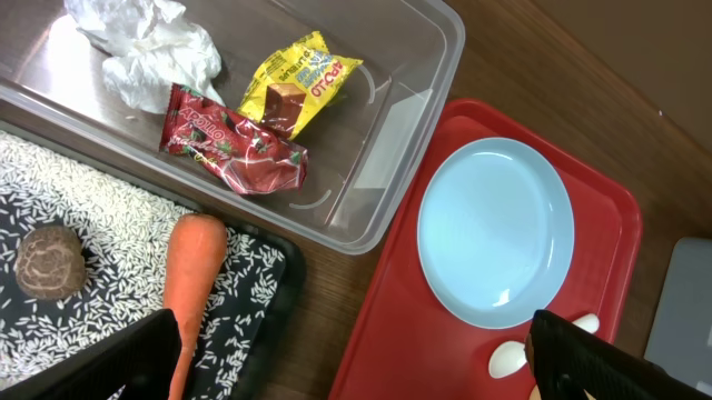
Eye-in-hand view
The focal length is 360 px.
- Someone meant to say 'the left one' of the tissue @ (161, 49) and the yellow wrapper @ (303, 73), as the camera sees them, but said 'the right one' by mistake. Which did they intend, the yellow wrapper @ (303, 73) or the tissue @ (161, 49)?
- The tissue
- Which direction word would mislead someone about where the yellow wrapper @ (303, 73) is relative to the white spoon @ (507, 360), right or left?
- Right
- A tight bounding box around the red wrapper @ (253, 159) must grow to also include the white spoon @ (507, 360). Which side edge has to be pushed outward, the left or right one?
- Right
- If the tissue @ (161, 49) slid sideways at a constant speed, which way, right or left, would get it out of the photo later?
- Right
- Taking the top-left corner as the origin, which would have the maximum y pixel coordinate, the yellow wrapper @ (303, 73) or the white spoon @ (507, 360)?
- The white spoon
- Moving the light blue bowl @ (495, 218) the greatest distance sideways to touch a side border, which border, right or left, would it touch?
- Left
